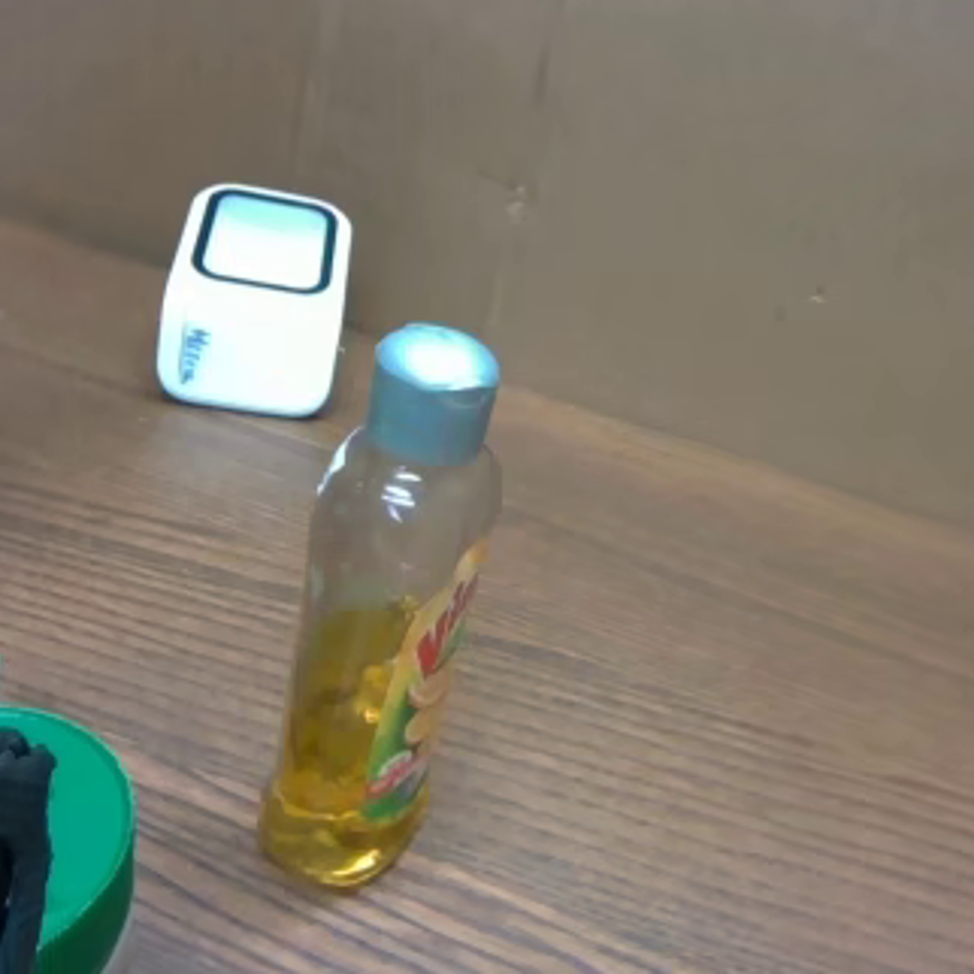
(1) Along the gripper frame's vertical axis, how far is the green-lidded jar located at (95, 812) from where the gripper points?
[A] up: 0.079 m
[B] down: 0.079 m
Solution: B
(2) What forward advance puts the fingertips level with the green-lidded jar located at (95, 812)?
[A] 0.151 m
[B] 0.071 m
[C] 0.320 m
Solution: B
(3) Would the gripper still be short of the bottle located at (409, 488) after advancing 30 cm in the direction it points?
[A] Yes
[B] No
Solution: B
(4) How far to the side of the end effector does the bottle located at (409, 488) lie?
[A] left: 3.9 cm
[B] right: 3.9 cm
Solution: A
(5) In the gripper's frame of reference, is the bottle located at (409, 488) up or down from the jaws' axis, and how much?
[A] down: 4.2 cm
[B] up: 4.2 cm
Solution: A
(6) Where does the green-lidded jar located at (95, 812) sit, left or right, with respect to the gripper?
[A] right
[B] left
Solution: B
